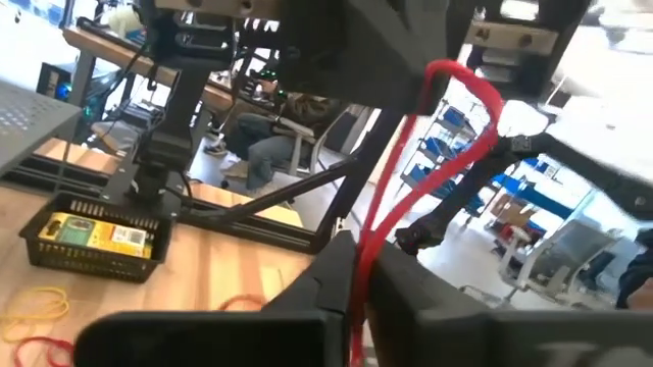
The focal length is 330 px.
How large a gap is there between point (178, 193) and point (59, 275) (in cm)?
23.0

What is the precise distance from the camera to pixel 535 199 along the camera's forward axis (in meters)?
4.883

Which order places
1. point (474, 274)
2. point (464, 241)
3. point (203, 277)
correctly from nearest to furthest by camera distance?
point (203, 277)
point (474, 274)
point (464, 241)

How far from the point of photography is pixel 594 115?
4.354 m

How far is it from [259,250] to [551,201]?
5345mm

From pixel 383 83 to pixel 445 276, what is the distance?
10.591 ft

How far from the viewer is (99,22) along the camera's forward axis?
1.648 metres

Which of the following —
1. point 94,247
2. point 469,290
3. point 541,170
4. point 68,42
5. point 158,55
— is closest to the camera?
point 158,55

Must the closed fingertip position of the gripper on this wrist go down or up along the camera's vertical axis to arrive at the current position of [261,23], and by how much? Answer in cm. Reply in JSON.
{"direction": "up", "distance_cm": 8.9}

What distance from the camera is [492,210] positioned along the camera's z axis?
503.3 cm

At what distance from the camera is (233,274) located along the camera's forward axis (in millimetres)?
556

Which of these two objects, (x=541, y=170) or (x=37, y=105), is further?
(x=541, y=170)

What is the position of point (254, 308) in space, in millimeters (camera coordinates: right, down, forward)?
(-114, 189, 509)

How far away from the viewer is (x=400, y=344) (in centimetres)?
6.7

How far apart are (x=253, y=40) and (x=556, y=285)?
3.087 meters

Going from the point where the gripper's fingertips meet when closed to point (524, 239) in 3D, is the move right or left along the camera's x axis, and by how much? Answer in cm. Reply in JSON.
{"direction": "right", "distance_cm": 159.5}

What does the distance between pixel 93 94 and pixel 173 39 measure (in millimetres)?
2208

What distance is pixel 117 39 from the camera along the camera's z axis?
1.607m

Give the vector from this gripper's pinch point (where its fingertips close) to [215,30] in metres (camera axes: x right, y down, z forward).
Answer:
(-0.060, -0.089, 0.037)

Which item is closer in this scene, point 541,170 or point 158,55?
point 158,55

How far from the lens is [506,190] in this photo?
5.030 m

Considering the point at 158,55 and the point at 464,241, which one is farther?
the point at 464,241

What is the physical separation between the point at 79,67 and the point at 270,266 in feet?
5.585

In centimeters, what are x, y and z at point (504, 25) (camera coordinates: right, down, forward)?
(7.9, -7.2, 14.7)

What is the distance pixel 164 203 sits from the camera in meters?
0.582

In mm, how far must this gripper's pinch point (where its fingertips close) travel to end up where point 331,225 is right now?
605

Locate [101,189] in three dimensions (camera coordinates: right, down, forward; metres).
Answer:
(-0.388, 0.004, 0.560)
